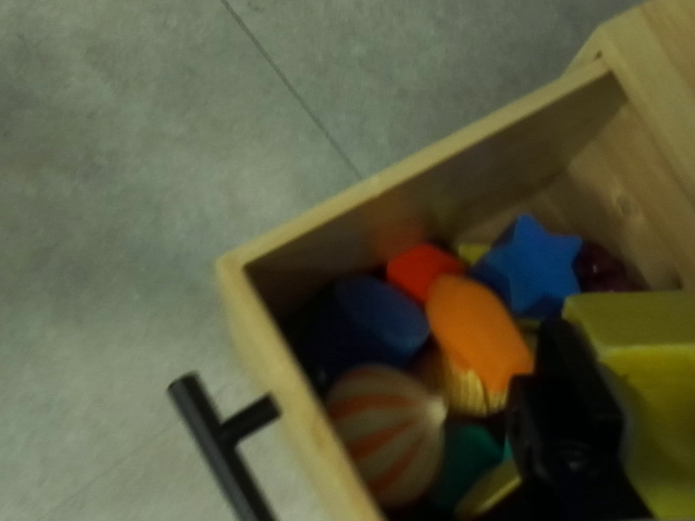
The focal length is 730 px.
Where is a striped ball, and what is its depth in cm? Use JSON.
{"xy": [385, 434], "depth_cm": 27.0}
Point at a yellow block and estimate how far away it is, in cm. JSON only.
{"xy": [689, 434], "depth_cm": 14.6}
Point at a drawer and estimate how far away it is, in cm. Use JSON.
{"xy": [427, 171], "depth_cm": 22.4}
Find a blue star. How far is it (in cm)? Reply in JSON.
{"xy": [530, 269], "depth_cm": 31.4}
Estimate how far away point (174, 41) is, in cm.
38.3
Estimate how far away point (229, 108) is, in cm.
38.0
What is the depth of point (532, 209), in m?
0.368
